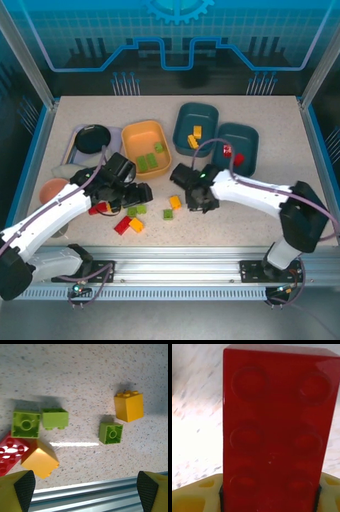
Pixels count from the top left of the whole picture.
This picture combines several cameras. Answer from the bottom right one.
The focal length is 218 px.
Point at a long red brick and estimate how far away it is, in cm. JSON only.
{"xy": [278, 436], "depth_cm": 6.2}
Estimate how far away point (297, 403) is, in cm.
5.9
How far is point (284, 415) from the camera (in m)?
0.060
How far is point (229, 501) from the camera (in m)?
0.066
